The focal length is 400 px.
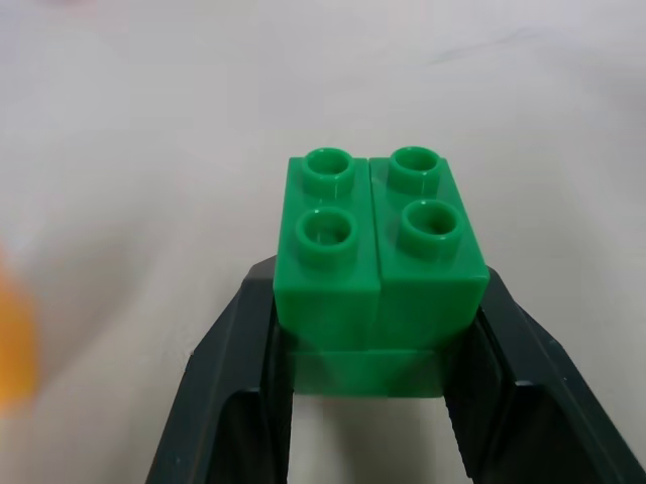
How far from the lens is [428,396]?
8.0 centimetres

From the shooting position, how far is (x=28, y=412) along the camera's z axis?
11.1 cm

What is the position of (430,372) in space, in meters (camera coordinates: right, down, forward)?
(0.020, 0.024, 0.074)

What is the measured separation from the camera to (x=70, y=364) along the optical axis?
120 millimetres

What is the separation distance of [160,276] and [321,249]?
0.318 feet

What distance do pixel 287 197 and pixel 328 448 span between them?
0.193ft

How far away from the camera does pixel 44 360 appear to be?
12.0 centimetres

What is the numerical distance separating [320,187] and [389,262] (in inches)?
0.82

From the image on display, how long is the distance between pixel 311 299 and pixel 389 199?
26 millimetres

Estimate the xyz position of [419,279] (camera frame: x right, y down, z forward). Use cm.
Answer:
(1.5, 0.6, 6.1)

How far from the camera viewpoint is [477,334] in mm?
65

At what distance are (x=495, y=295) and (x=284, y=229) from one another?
0.130 ft

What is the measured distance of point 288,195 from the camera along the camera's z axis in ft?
0.257

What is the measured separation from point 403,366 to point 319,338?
0.017 m

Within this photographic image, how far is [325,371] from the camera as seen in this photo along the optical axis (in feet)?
0.248

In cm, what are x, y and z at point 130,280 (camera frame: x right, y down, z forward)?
(-6.8, 1.3, 13.9)

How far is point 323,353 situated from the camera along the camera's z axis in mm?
72

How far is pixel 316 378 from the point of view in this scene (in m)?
0.077
